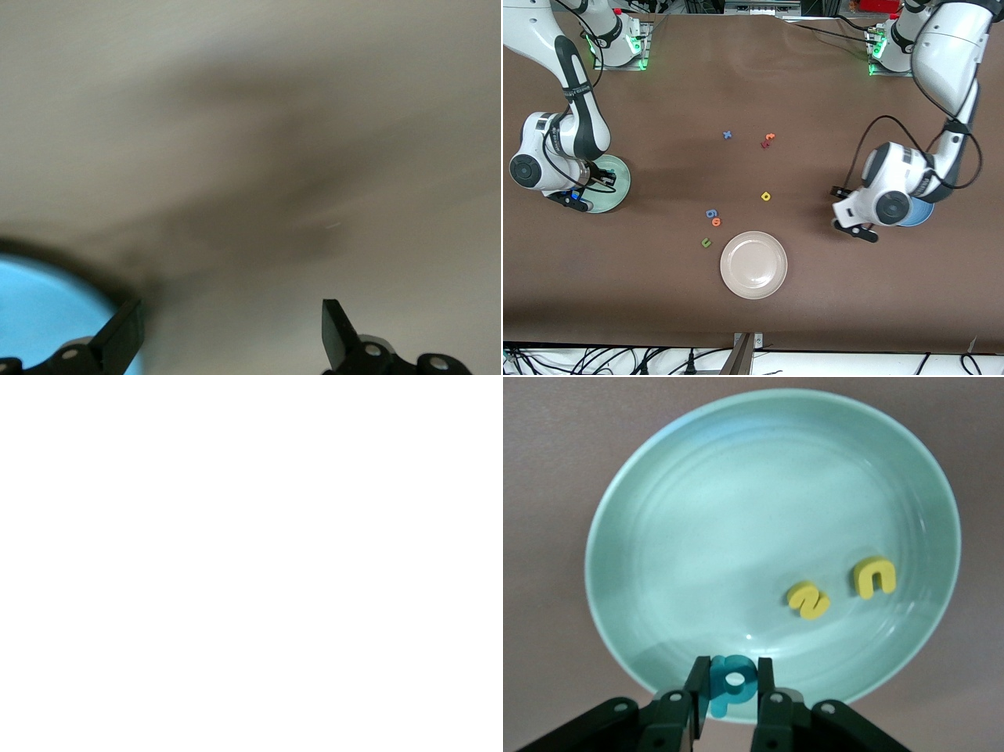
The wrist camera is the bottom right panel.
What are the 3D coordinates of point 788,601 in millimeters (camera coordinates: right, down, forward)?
(20, 22, 185)

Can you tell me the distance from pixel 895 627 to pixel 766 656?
3.45 inches

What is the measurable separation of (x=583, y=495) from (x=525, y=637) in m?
0.108

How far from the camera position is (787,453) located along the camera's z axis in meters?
0.152

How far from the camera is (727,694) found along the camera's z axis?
14.8cm

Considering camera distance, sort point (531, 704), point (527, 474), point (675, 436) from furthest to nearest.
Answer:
point (531, 704) > point (527, 474) > point (675, 436)

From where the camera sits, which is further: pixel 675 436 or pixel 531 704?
pixel 531 704

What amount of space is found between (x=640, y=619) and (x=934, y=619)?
0.579 feet

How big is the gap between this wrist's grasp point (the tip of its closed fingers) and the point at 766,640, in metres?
0.045

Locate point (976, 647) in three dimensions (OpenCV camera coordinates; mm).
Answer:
(169, 63, 229)

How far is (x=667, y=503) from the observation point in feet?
0.516

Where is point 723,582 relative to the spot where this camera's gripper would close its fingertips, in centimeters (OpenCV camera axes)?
(-0.8, -4.9, 1.9)

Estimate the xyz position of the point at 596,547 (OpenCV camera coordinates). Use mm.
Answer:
(-76, -9, 145)

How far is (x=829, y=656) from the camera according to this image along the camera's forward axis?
211mm

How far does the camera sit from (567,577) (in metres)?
0.178

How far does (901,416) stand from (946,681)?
8.22 inches

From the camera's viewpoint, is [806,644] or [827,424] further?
[806,644]

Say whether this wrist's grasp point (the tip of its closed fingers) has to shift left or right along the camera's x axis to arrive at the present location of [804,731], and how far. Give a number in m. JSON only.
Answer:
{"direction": "right", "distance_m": 0.028}

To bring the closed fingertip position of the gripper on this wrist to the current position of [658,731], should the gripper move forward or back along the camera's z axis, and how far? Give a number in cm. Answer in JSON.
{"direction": "back", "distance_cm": 7.2}

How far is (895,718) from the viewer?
25.9cm

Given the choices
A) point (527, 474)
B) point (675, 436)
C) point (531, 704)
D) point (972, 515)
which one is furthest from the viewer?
point (531, 704)

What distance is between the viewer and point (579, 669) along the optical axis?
0.208 meters

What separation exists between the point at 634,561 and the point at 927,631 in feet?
0.585

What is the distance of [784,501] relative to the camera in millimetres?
164

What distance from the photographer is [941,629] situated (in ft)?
0.716

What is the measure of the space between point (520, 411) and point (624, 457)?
1.88 inches
